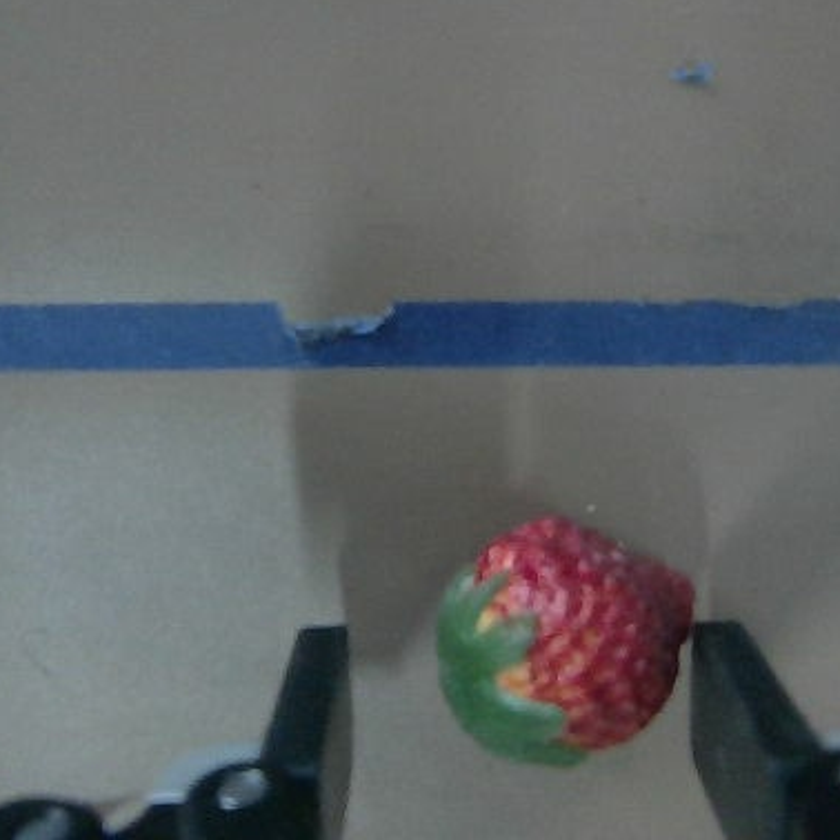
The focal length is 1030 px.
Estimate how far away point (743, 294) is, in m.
0.15
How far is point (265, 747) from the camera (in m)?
0.12
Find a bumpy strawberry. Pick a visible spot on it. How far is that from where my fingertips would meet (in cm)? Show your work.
Where the fingertips would meet: pixel (519, 681), depth ≈ 16.0 cm
Bumpy strawberry: pixel (563, 630), depth ≈ 13.2 cm
Forward = object depth − fingertip depth = 13.2 − 16.0 = -2.8 cm
Right of the fingertips ≈ 0.3 cm
Down from the fingertips ≈ -1.7 cm
Straight-line distance = √(forward² + right² + down²) = √((-2.8)² + 0.3² + (-1.7)²) = 3.3 cm
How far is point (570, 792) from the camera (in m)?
0.17
